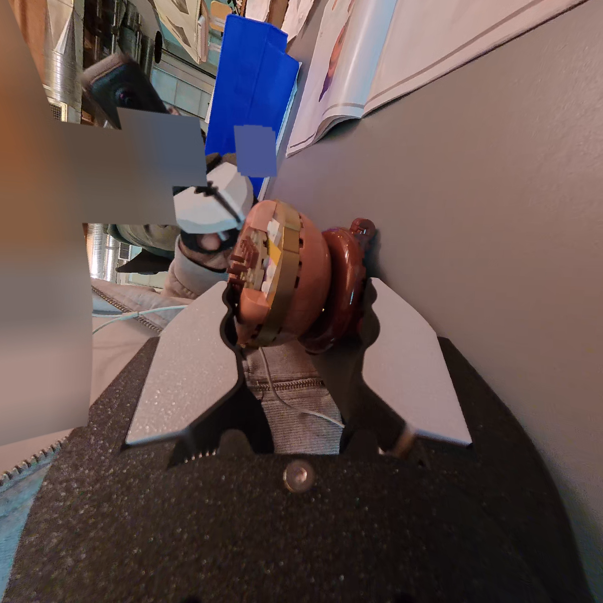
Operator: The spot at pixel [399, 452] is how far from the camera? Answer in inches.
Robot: 2.6 in
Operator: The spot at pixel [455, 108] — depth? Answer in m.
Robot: 0.117 m
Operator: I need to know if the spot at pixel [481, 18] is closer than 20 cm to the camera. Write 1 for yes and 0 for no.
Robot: 1
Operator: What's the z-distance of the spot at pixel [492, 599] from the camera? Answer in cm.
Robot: 3.6 cm
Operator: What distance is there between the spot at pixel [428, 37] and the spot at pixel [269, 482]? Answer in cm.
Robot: 21.7 cm
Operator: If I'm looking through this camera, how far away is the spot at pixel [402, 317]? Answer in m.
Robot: 0.097 m
